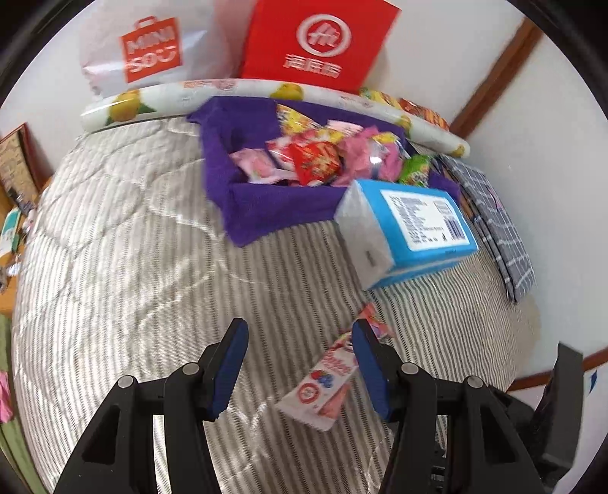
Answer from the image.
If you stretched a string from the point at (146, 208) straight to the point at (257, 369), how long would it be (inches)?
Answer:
7.2 inches.
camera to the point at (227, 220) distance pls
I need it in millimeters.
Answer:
184 millimeters.
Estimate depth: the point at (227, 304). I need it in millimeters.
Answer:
173 millimeters.
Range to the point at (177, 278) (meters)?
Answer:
0.170 meters.
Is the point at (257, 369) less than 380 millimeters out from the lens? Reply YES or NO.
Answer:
YES.
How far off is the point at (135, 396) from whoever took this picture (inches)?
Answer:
2.1 inches.
